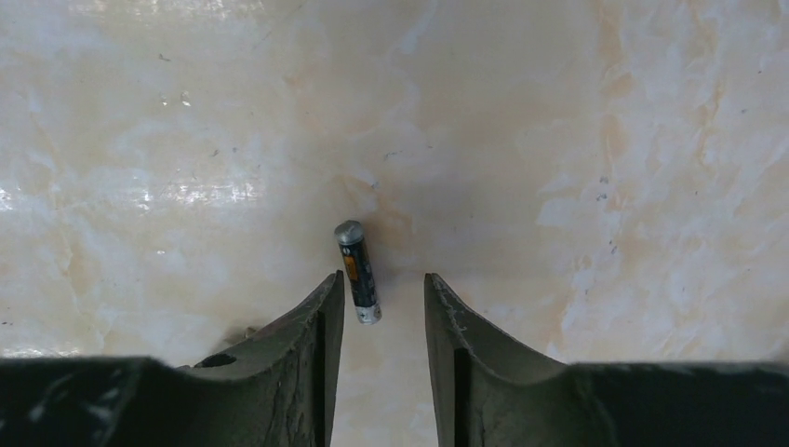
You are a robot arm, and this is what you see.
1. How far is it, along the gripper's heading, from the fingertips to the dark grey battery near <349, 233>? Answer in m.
Something like 0.011 meters.
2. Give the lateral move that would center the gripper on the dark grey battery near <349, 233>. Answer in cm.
1.2 centimeters left to line up with the dark grey battery near <349, 233>.
